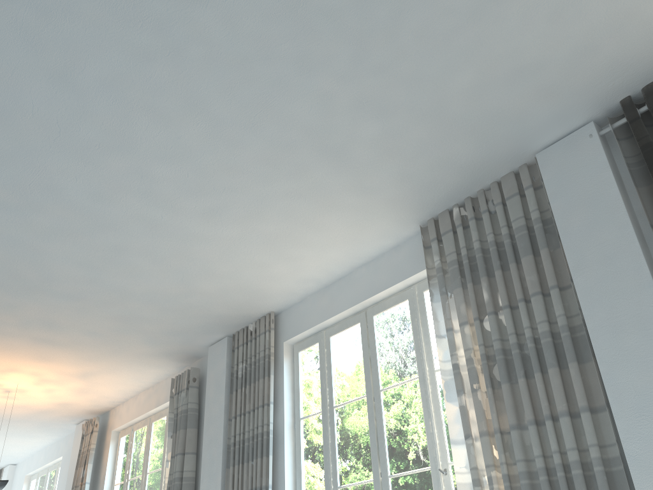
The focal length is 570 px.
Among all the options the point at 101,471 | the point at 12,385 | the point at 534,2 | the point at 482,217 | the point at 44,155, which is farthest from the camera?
the point at 101,471

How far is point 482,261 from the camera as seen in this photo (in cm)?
361

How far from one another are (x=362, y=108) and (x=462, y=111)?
56 centimetres

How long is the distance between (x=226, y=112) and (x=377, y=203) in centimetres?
128

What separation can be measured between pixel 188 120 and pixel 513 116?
71.9 inches

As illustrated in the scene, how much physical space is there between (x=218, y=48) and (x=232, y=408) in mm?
3700

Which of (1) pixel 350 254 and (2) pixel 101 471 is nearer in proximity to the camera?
(1) pixel 350 254

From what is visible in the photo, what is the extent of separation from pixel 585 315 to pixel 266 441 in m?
2.93

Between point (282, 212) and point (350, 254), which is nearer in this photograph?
point (282, 212)

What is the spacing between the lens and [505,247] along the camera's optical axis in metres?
3.51

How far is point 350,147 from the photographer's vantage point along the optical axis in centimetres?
337

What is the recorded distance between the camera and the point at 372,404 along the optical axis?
13.9 feet

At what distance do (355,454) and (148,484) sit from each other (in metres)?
3.60

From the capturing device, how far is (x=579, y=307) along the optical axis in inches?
119

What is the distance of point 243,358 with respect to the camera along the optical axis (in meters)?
5.48

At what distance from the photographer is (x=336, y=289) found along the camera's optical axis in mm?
4837

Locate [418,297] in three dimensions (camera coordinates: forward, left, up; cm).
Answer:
(420, -68, -34)

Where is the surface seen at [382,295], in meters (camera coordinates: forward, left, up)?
(4.43, -0.44, -0.34)

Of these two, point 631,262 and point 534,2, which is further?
point 631,262

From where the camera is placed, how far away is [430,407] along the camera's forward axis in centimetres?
381

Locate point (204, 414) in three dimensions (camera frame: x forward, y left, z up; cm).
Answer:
(594, 128, -170)

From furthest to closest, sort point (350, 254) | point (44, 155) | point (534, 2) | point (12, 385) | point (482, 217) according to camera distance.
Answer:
point (12, 385) > point (350, 254) > point (482, 217) > point (44, 155) > point (534, 2)

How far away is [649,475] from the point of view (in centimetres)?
250
